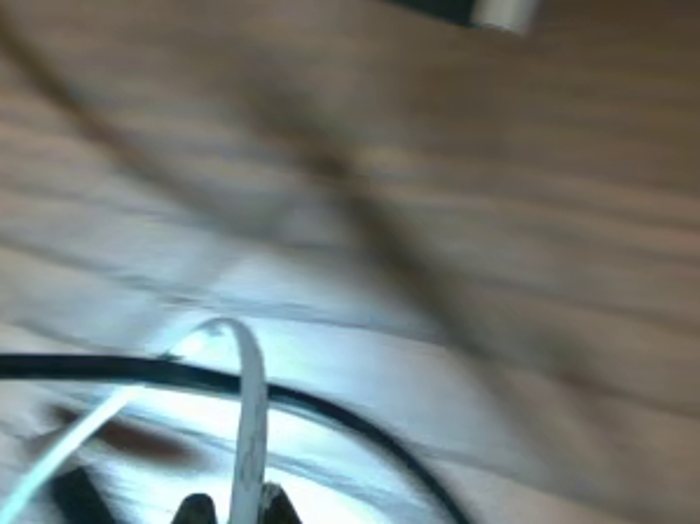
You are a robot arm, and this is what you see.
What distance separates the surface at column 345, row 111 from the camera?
I'd say 14.8 centimeters.
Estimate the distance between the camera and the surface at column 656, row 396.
16.0 centimeters.
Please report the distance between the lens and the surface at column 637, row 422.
The camera is 16.2 centimeters from the surface at column 637, row 422.
